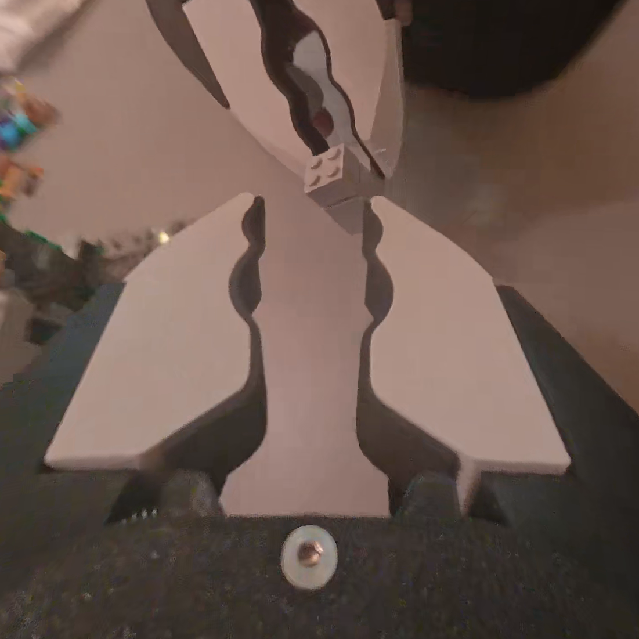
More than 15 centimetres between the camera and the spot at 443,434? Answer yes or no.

no

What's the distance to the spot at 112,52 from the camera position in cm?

around 39.0 centimetres

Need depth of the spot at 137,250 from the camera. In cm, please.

around 29.2 centimetres

